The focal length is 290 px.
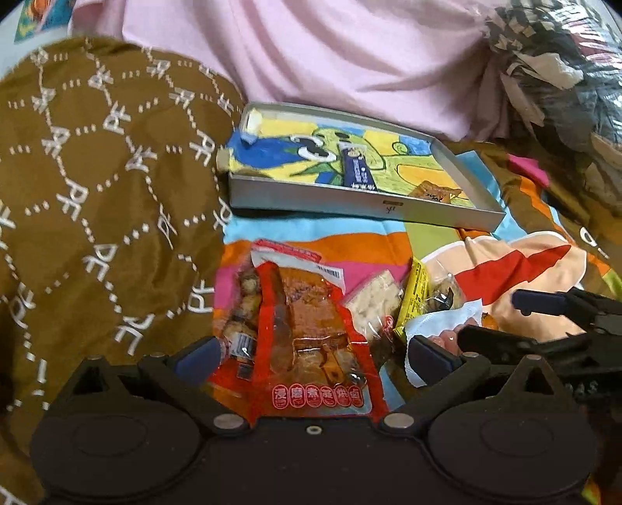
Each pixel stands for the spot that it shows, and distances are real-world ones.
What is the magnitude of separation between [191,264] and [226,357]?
0.082 meters

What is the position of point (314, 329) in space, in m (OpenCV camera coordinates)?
(0.000, 0.037, 0.174)

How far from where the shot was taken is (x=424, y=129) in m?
0.500

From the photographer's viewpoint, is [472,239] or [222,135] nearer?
[222,135]

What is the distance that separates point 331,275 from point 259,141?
24.6cm

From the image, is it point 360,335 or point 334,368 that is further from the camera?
point 360,335

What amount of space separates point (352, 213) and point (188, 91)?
0.771 ft

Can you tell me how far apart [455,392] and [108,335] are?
0.179 meters

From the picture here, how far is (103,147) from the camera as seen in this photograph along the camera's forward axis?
0.202 metres

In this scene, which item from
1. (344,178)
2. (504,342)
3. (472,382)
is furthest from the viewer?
(344,178)

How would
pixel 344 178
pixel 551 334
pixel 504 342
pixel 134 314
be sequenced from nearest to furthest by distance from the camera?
pixel 504 342 → pixel 134 314 → pixel 551 334 → pixel 344 178

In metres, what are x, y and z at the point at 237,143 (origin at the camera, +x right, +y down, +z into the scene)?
(-0.087, -0.143, 0.303)

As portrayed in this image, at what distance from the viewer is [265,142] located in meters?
0.382

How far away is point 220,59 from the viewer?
36.5 centimetres

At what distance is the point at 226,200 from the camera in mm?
284

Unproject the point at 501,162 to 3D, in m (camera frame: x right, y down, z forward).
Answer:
(0.341, -0.194, 0.425)

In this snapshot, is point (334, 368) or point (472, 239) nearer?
point (334, 368)

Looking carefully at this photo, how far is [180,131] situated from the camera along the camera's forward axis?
0.795 feet

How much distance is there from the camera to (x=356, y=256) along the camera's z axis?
278mm

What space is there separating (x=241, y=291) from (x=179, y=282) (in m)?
0.047

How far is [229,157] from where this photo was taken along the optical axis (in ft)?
0.870

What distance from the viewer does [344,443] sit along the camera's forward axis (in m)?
0.054

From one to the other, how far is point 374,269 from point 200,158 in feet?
0.662
